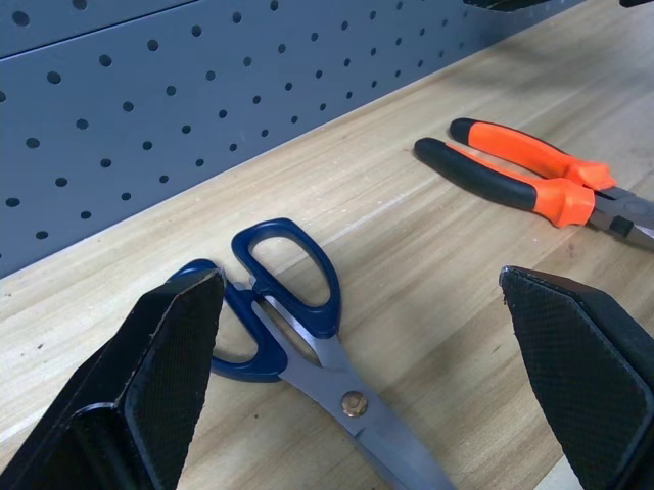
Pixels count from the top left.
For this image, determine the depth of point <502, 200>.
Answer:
24.1 centimeters
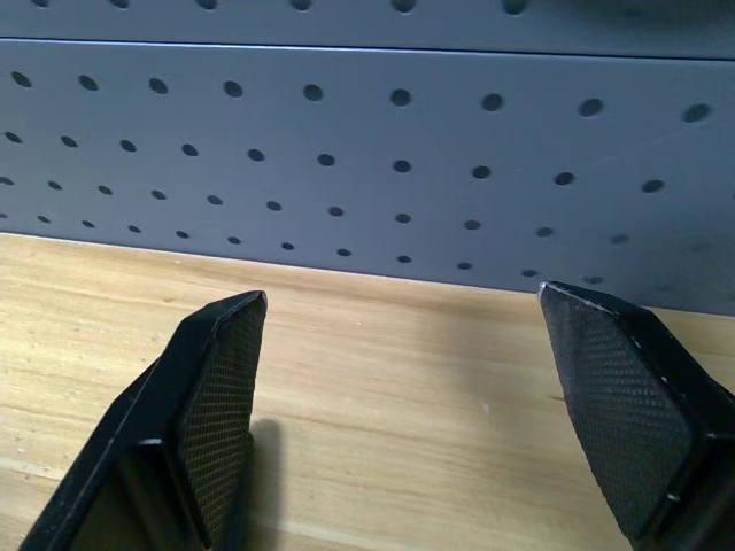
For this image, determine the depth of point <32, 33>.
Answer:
13.5 centimeters
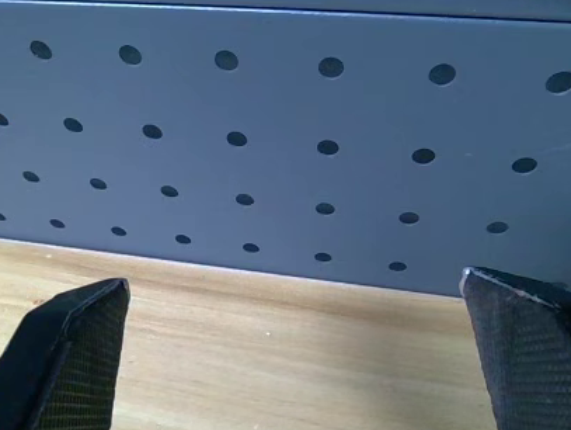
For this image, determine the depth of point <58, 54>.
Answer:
15.3 centimeters
